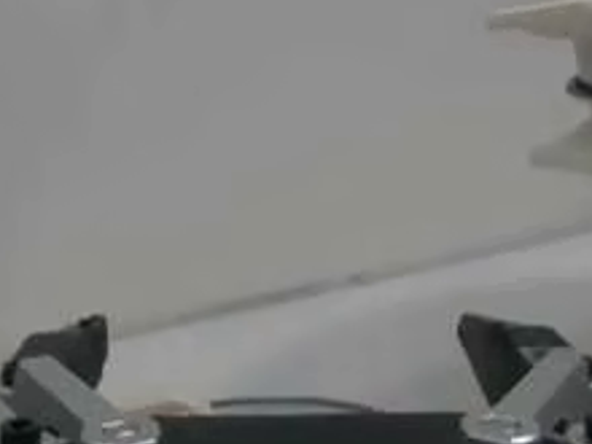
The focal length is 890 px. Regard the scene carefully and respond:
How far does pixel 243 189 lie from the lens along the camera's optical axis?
0.712 m

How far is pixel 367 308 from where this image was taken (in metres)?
0.666

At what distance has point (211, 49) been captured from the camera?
0.686m

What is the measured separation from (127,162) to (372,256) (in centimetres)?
21.2

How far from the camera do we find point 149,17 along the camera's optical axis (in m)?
0.678

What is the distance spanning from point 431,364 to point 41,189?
34.4 cm

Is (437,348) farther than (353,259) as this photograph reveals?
No

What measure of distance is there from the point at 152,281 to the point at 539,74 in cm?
35.2

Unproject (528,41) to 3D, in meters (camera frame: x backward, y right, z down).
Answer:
(-0.701, 0.183, -0.143)

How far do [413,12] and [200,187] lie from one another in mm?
218

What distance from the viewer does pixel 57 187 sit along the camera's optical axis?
2.304ft

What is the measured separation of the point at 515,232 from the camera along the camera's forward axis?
0.731 m

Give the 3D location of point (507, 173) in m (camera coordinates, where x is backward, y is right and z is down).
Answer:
(-0.722, 0.168, -0.040)

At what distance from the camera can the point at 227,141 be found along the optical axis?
2.305 ft

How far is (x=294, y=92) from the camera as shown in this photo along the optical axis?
0.698 metres

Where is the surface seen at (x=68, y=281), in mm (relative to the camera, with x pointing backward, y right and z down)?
(-719, -186, 47)

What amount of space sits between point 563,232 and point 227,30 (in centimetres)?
31.5

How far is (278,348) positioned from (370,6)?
0.272 m

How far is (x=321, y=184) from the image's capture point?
28.14 inches
